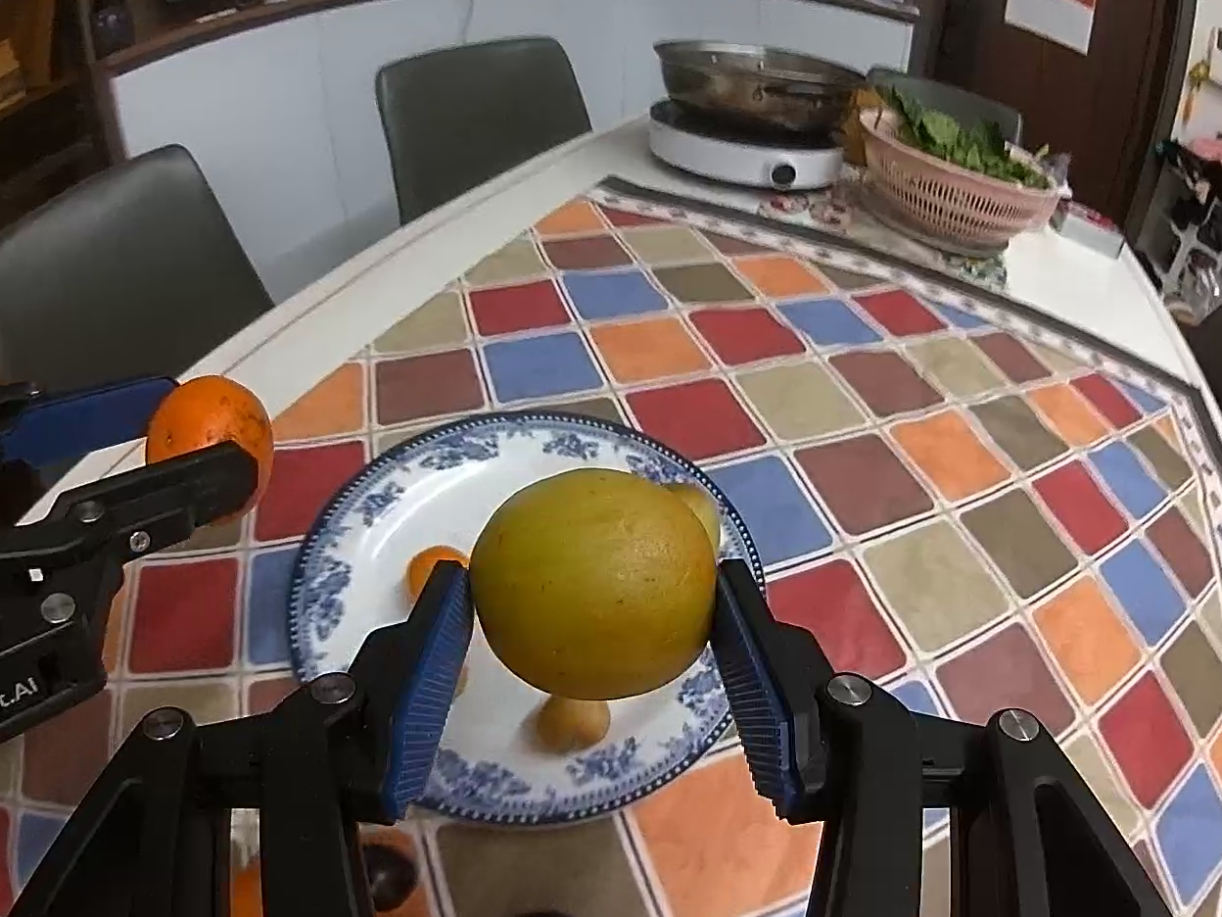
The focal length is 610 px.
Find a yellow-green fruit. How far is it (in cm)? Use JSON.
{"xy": [596, 586], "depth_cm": 9.8}
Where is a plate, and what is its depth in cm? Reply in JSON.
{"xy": [386, 552], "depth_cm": 27.6}
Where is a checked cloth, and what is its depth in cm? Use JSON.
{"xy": [924, 444], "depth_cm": 34.2}
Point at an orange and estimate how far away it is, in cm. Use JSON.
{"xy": [214, 424], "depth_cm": 13.5}
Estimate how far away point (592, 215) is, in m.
0.576
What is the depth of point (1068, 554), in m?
0.271
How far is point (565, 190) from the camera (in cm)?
62.6
